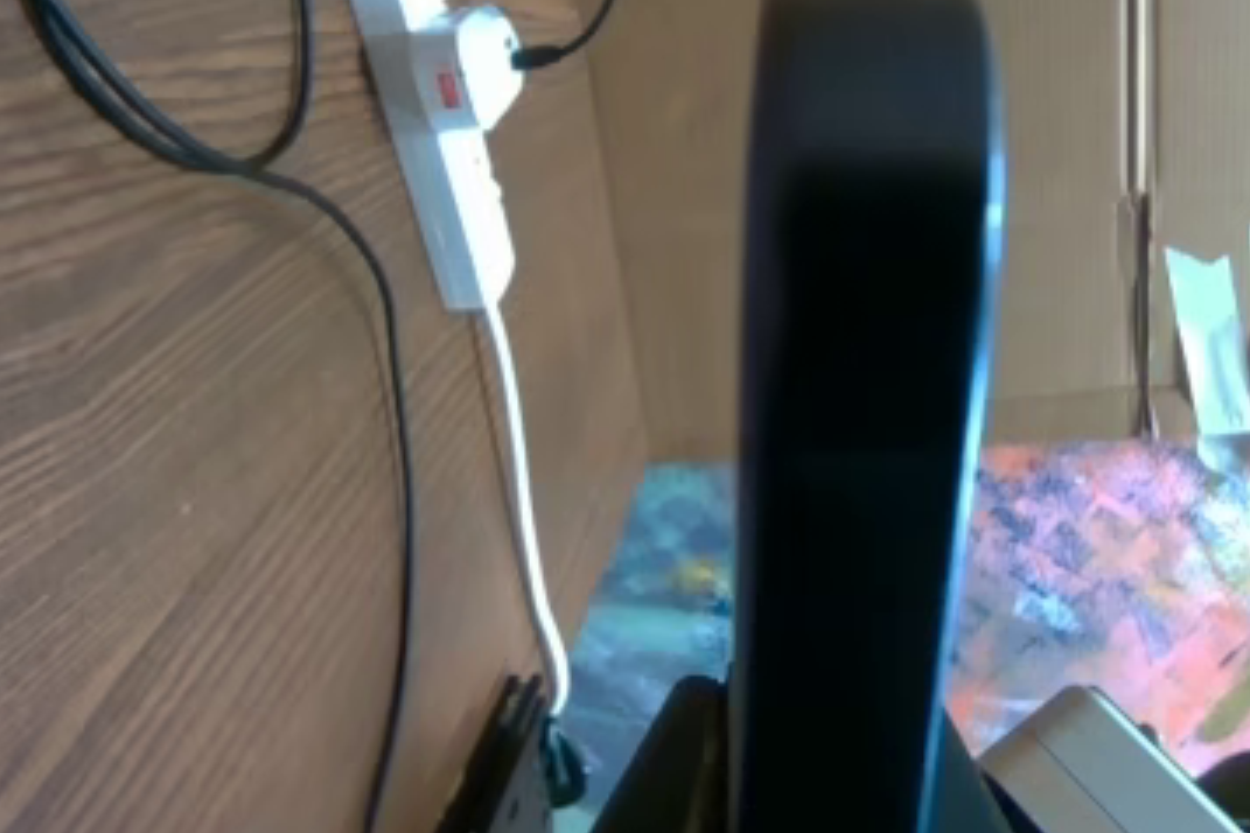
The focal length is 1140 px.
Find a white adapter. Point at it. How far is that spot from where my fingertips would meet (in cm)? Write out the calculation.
Where the fingertips would meet: pixel (747, 733), depth ~ 9.5 cm
White adapter: pixel (442, 50), depth ~ 51.3 cm
Forward = object depth - fingertip depth = 51.3 - 9.5 = 41.8 cm
Right of the fingertips ~ -14.2 cm
Down from the fingertips ~ -16.0 cm
Total distance = sqrt(forward**2 + right**2 + down**2) = sqrt(41.8**2 + (-14.2)**2 + (-16.0)**2) = 47.0 cm
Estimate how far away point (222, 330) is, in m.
0.397
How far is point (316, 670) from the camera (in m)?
0.441
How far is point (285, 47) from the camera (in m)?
0.452
